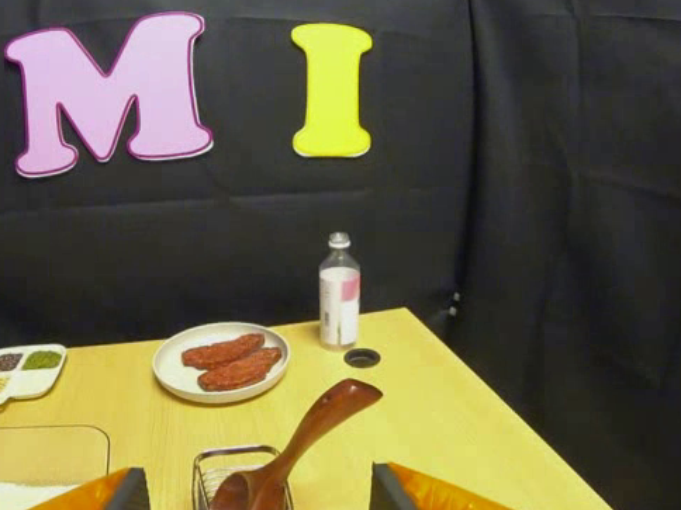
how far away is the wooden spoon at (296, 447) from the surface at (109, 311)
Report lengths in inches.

approx. 24.3in

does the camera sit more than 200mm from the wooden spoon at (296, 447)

yes

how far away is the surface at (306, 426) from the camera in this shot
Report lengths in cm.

approx. 28.1cm

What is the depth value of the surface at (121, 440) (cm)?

approx. 44.1cm

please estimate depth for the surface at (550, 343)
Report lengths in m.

approx. 0.871m

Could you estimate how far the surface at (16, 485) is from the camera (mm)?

approx. 324mm

